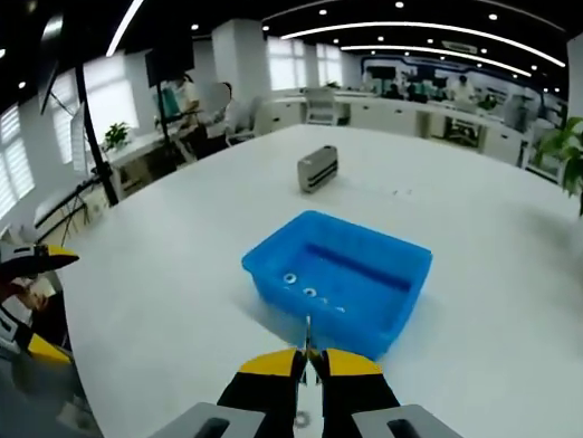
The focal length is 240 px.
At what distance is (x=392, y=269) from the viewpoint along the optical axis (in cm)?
25.2

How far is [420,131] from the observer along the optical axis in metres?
2.320

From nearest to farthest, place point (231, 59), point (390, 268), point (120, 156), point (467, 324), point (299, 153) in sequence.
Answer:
point (467, 324), point (390, 268), point (299, 153), point (120, 156), point (231, 59)

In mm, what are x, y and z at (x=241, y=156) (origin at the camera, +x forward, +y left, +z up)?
(753, 165, 205)

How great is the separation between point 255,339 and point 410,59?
20.682 ft

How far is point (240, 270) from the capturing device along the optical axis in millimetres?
302

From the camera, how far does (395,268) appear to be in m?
0.248

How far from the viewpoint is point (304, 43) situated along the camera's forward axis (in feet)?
16.161

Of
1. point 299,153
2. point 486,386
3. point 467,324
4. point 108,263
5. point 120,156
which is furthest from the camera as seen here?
point 120,156

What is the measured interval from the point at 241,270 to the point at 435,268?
0.831 feet

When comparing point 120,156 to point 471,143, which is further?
point 471,143

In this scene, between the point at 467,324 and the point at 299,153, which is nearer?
the point at 467,324

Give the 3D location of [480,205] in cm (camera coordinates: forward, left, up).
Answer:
(37.7, -39.0, 3.8)

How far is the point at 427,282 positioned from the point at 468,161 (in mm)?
603

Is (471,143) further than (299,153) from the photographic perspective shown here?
Yes

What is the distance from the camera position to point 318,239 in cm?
30.9

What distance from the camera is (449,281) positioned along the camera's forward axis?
9.40 inches

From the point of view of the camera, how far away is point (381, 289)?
24.5cm

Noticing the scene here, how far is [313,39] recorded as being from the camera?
5.039 meters

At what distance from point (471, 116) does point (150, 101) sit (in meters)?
4.868

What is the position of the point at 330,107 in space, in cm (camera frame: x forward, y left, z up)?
(269.6, -45.5, 139.1)

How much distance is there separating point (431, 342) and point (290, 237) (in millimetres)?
201

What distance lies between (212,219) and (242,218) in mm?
62
